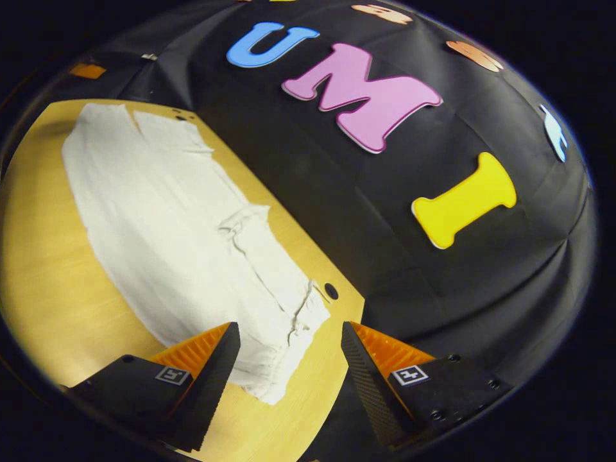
Looking through the camera, the trousers at column 180, row 237 is about 29.3 cm away.
The straight-line distance between pixel column 413, row 251 and the gathered waist at column 296, row 314 is 36.8 cm.
The gathered waist at column 296, row 314 sits 35.9 cm from the camera.
